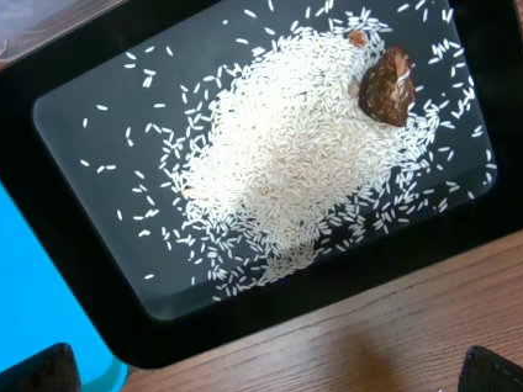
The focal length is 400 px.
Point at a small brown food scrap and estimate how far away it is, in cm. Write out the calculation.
Location: (386, 96)
Edge pixels: (377, 120), (401, 49)
Size in pixels = sqrt((401 - 377)^2 + (120 - 49)^2) = 75 px
True size ≈ 4.0 cm
Depth = focal length * true size / size in pixels = 400 * 4.0 / 75 = 21.3 cm
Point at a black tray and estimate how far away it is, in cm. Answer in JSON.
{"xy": [151, 340], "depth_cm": 26.6}
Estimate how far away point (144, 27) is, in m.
0.21
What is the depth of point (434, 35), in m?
0.22
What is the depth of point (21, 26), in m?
0.22
